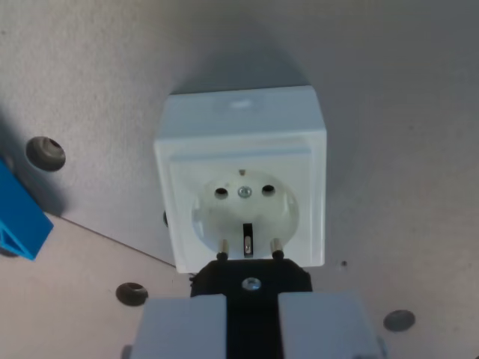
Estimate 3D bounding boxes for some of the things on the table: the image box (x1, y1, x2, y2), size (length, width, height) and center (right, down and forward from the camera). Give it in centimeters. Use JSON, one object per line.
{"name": "white power socket", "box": [155, 86, 326, 273], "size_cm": [5.9, 5.7, 5.0], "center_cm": [0.3, -0.2, 19.0]}

